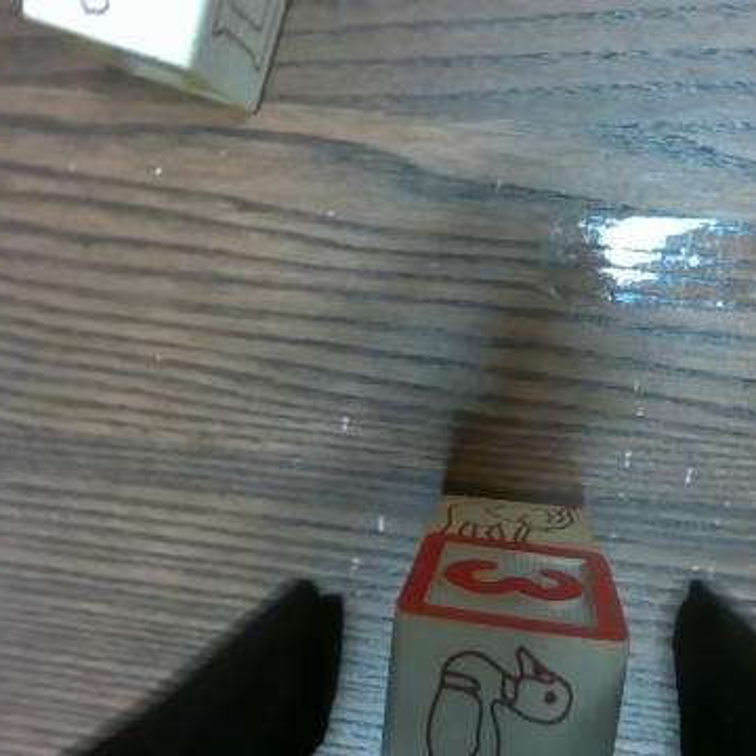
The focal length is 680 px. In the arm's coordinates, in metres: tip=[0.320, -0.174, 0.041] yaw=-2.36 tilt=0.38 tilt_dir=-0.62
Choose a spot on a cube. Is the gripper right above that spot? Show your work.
Cube: at (511, 639)
Where the gripper would land: (476, 620)
Offset right in the picture: about 0.005 m
Offset up in the picture: about 0.002 m
Picture right, in the arm's axes = (cos(yaw), sin(yaw)) = (cos(-2.36), sin(-2.36)) = (-0.710, -0.704)
Picture up, in the arm's axes = (-sin(yaw), cos(yaw)) = (0.704, -0.710)
Move = offset right * picture right + offset up * picture up = 0.005 * (-0.710, -0.704) + 0.002 * (0.704, -0.710) = (-0.002, -0.005) m
Target = tip + move = (0.320, -0.174) + (-0.002, -0.005) = (0.318, -0.179) m
Length of the move = sqrt((-0.002)^2 + (-0.005)^2) = 0.005 m
Lined up (within 0.02 m)? 0.005 < 0.02, so yes
